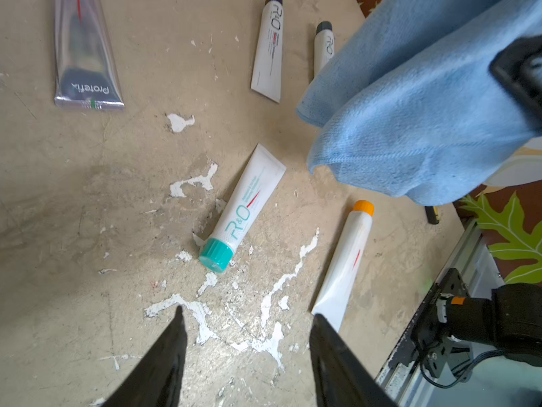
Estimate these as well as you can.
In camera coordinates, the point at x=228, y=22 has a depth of 12.6in.
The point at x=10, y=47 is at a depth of 6.9in.
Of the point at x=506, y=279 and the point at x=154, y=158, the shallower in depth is the point at x=154, y=158.
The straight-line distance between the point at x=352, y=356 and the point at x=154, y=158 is 8.8in.
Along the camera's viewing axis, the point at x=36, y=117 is 6.9in out.
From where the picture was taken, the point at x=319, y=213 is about 13.0in away.
